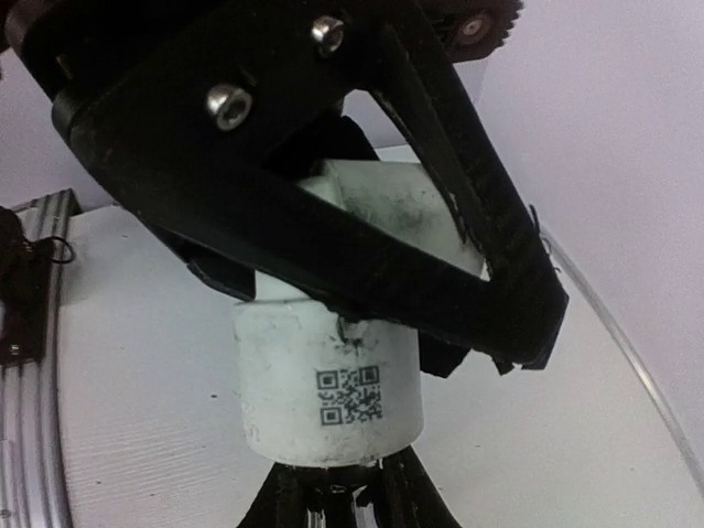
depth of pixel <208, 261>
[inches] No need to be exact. 4 in
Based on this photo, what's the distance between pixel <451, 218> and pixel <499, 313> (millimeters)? 21 mm
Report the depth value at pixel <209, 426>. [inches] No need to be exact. 13 in
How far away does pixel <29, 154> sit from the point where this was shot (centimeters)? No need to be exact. 41 cm
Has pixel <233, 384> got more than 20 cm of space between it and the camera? Yep
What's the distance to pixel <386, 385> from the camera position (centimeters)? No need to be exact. 7 cm
